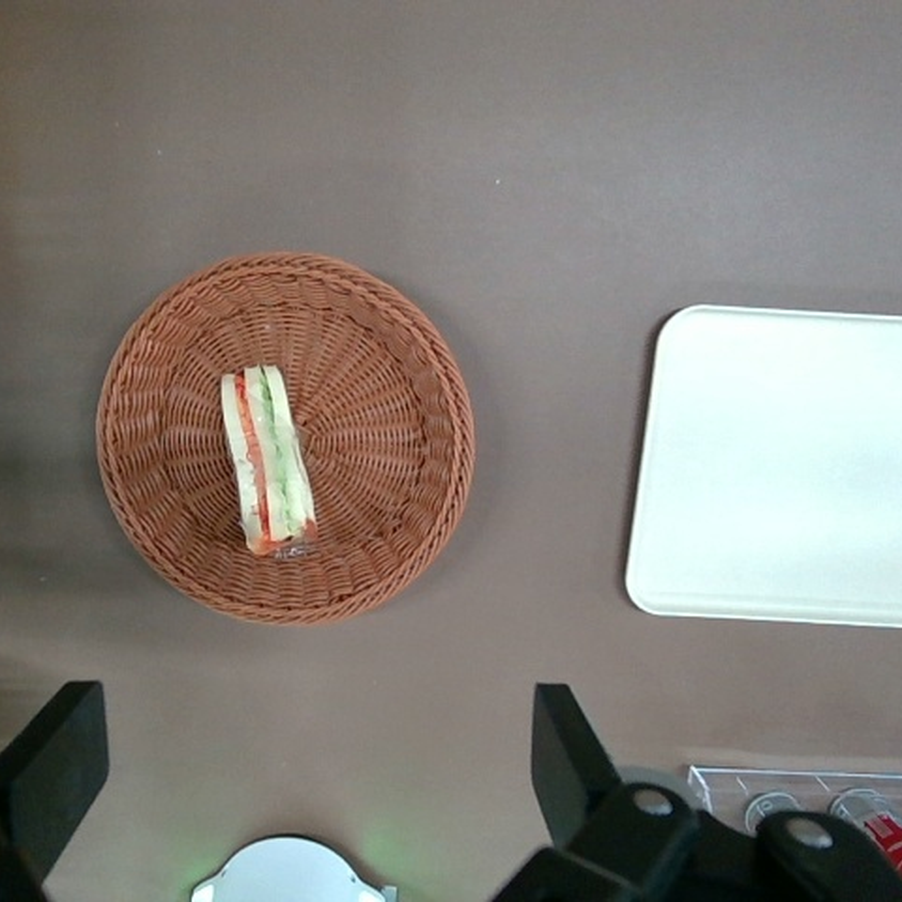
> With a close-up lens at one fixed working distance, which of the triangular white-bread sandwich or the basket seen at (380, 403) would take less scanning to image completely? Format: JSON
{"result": "the triangular white-bread sandwich"}
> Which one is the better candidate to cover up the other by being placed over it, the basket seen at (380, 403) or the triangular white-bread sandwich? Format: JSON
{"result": "the basket"}
